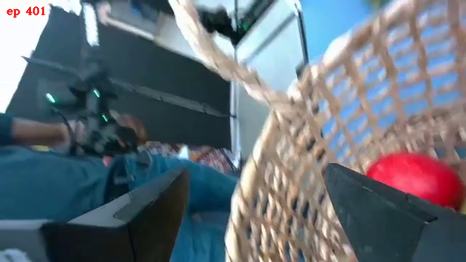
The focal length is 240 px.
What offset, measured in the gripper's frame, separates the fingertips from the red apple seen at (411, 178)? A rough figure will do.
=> 15 cm to the right / 6 cm down / 9 cm forward.
